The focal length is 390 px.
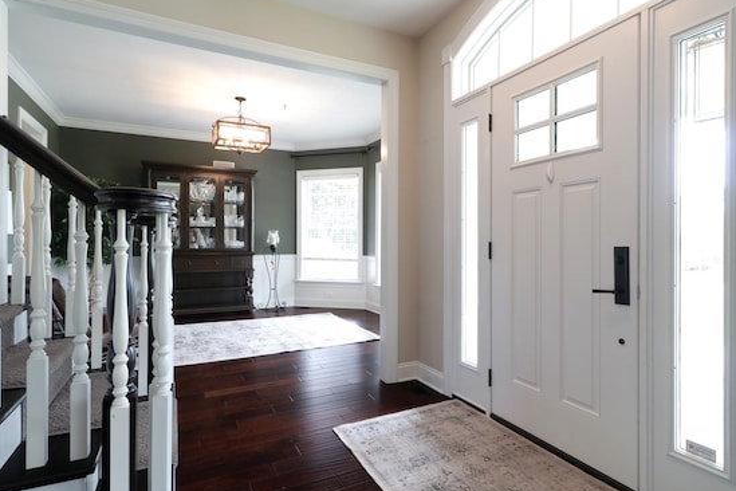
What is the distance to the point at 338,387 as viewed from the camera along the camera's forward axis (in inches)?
123

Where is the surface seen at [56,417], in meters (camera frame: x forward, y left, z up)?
(1.52, 1.18, -0.66)

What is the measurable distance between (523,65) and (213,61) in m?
2.85

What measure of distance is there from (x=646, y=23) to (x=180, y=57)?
364 cm

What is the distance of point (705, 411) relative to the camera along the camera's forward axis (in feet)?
4.91

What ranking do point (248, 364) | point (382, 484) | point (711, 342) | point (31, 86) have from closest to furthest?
point (711, 342) < point (382, 484) < point (248, 364) < point (31, 86)

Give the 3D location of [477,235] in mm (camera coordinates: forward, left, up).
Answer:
(2696, -771, 68)

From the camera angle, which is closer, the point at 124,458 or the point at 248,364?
the point at 124,458

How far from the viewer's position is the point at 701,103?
5.04 ft

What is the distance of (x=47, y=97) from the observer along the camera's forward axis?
4.84 metres

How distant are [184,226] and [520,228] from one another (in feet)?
16.9

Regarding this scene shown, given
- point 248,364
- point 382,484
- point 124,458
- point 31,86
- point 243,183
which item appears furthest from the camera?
point 243,183

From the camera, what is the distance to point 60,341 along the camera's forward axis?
6.52 feet

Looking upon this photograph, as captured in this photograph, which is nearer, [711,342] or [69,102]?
[711,342]

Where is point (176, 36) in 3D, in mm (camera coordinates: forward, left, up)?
(2560, 1200, 1308)

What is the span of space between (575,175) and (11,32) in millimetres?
4389

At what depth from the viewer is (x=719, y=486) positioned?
1.42 m

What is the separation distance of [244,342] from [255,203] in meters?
2.96

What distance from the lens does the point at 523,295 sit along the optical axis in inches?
91.3

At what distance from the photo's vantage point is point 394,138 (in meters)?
3.22

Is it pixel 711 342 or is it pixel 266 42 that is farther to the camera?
pixel 266 42

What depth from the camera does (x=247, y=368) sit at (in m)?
3.60

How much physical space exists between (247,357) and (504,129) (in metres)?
3.14
